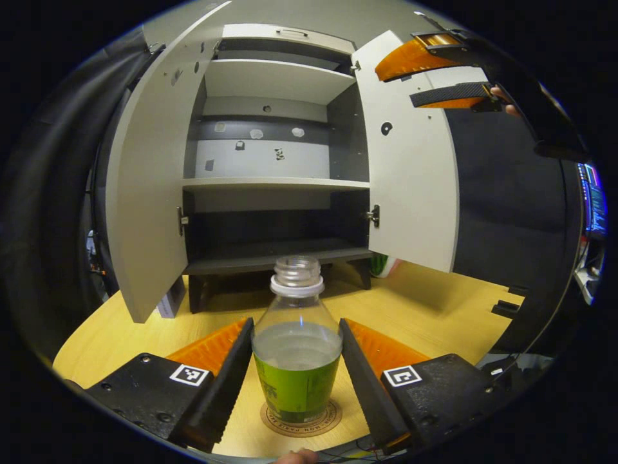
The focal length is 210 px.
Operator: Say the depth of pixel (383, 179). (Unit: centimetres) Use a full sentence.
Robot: Pixel (383, 179) lies at roughly 48 cm from the camera.
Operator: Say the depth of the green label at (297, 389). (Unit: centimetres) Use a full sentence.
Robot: The green label at (297, 389) lies at roughly 9 cm from the camera.
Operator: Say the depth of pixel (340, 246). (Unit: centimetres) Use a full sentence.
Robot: Pixel (340, 246) lies at roughly 59 cm from the camera.
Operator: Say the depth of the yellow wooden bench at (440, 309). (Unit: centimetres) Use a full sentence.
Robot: The yellow wooden bench at (440, 309) lies at roughly 41 cm from the camera.
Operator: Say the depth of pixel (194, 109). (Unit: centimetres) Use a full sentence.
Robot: Pixel (194, 109) lies at roughly 41 cm from the camera.
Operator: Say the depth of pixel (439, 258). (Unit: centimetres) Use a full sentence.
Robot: Pixel (439, 258) lies at roughly 34 cm from the camera.
